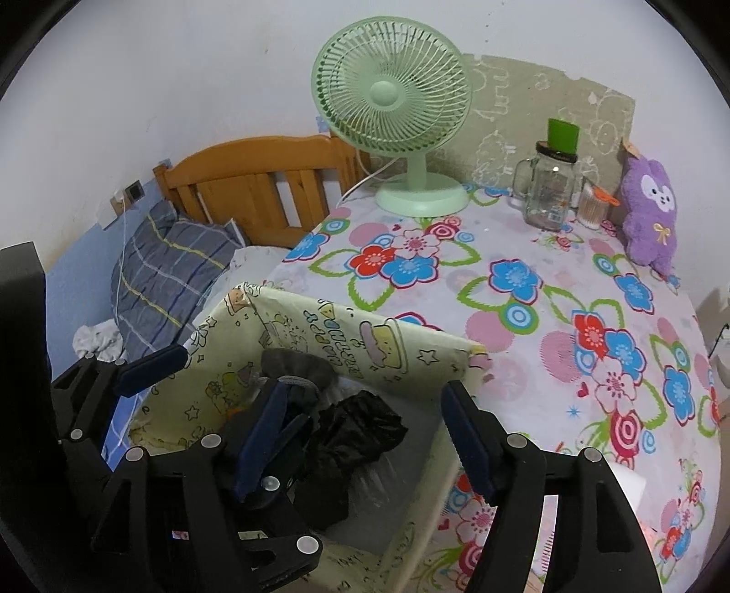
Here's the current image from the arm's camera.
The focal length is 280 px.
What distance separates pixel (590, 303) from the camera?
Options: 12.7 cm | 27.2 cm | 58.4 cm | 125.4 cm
27.2 cm
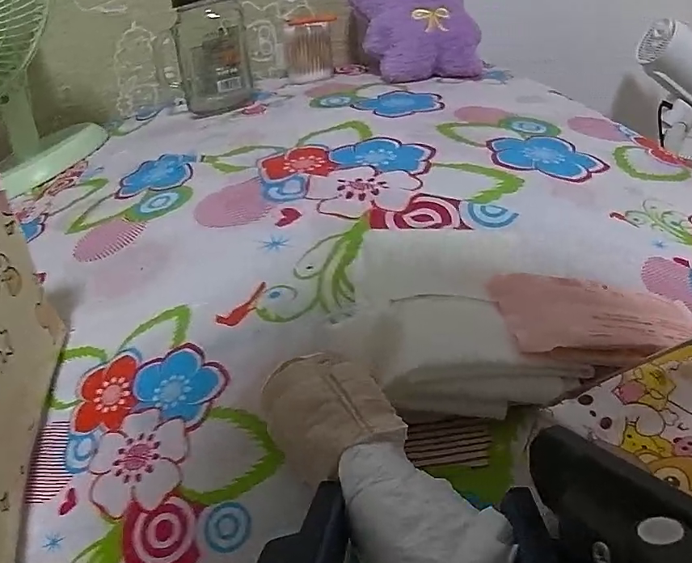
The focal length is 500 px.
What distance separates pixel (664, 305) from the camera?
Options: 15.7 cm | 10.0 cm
15.7 cm
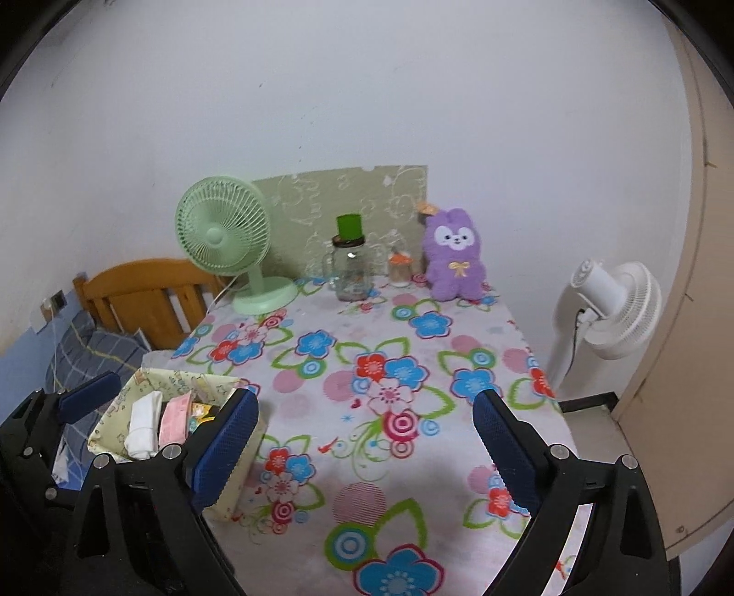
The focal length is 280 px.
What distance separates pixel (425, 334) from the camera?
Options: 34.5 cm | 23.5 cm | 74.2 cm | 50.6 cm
50.6 cm
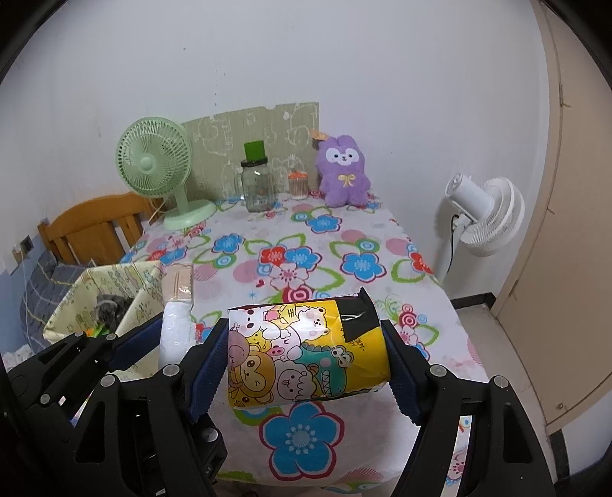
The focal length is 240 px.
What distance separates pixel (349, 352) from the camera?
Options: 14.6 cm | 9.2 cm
9.2 cm
